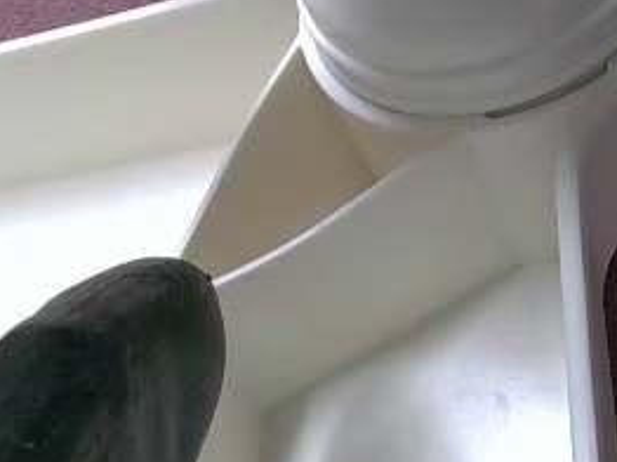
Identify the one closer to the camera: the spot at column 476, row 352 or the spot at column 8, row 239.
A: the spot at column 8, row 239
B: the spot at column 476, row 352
B
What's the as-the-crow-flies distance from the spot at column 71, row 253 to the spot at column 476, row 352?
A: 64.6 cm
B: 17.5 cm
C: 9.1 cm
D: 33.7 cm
C
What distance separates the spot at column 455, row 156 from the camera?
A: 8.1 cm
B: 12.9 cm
B
